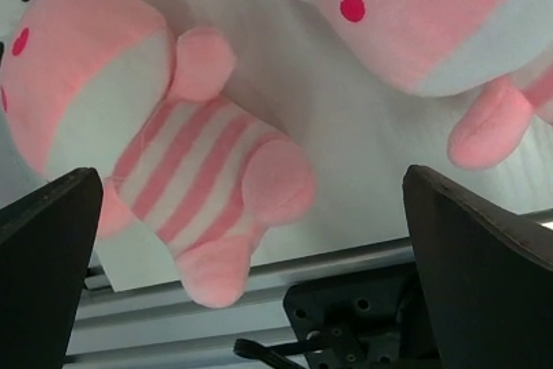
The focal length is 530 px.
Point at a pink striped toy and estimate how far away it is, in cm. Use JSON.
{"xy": [111, 94], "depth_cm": 24.5}
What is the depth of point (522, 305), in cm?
8.2
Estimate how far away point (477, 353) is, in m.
0.10
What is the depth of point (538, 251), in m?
0.09
